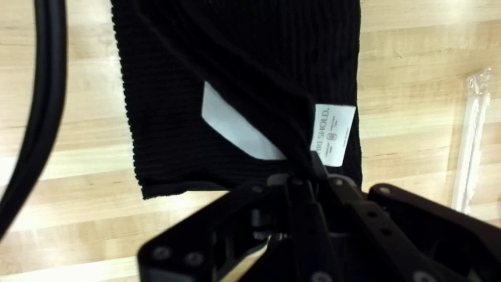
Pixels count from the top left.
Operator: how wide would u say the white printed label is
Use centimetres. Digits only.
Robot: 2.1
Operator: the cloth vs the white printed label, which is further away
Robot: cloth
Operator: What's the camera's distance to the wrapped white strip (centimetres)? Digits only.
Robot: 30.8
